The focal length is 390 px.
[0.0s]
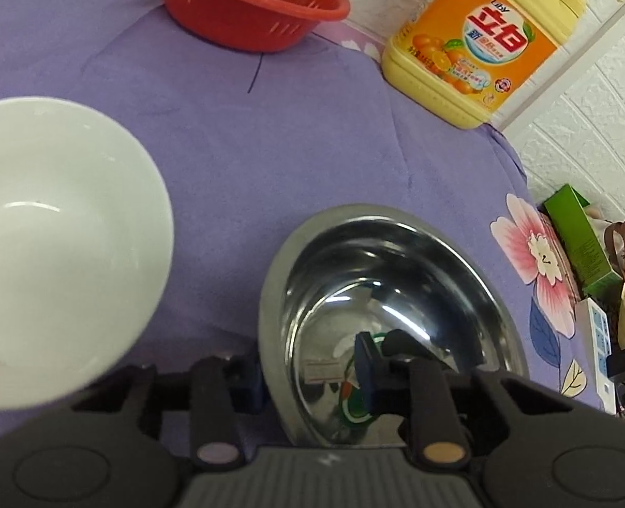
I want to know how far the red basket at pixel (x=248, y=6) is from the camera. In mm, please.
227
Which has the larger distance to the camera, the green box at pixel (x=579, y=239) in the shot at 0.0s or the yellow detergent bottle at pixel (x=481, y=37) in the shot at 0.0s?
green box
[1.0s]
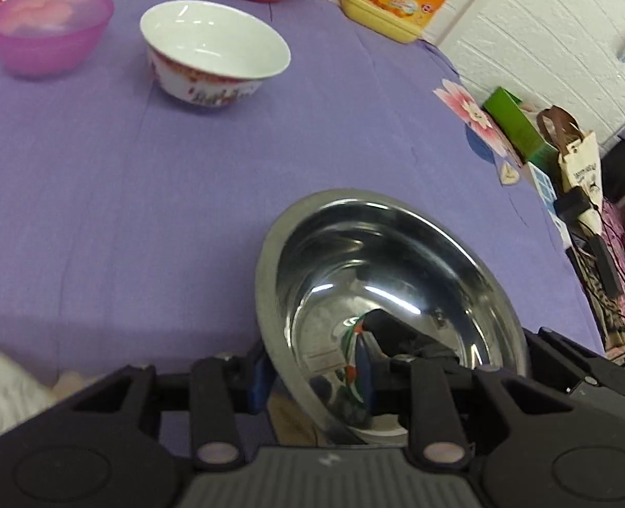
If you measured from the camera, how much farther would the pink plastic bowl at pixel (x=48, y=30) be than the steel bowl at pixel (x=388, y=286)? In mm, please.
31
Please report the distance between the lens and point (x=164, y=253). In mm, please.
191
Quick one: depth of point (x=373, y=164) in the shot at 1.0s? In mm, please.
316
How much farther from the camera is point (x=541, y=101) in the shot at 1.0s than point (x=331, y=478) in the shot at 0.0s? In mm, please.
790
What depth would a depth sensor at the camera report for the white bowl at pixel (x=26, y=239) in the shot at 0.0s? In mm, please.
122
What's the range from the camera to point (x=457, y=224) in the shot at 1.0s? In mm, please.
324
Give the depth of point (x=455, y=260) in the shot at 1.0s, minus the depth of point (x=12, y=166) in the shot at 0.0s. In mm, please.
83
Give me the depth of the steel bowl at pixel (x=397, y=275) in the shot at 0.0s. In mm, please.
189
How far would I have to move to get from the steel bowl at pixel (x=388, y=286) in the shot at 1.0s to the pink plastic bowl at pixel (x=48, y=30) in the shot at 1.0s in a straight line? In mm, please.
341
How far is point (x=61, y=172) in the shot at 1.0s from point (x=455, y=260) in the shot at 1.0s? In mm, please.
227
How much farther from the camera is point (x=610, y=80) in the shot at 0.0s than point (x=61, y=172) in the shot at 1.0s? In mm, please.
240
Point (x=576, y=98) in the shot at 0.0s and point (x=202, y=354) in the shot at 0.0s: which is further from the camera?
point (x=576, y=98) in the shot at 0.0s
